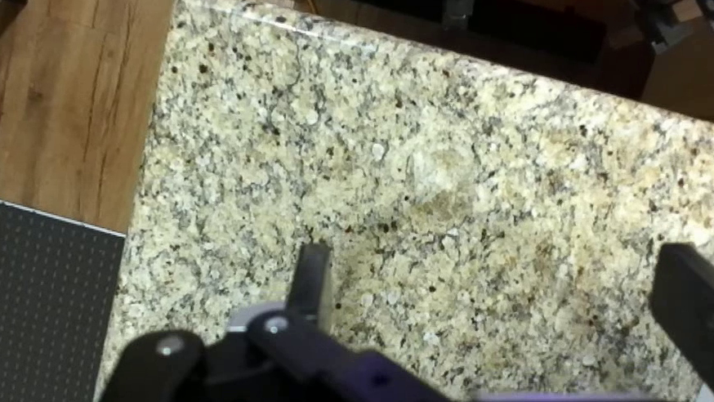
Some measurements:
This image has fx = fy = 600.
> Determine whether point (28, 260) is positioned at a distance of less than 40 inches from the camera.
No
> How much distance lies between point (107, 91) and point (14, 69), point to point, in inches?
~8 inches
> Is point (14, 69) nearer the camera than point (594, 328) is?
No
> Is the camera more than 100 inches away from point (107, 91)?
No
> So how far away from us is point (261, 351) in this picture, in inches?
~4 inches
